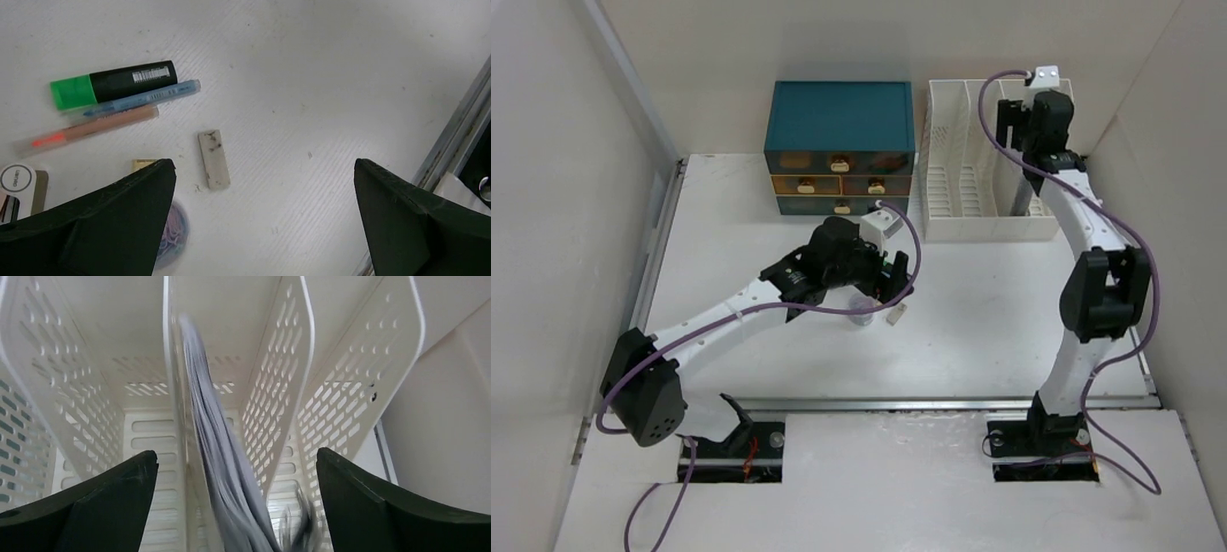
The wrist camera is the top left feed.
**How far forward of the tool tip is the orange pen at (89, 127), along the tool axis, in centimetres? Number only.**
10.3

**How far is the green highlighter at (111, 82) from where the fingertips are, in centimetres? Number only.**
21.0

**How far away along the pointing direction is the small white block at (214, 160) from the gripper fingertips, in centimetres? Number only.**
9.4

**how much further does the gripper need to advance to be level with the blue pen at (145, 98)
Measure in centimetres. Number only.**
13.4

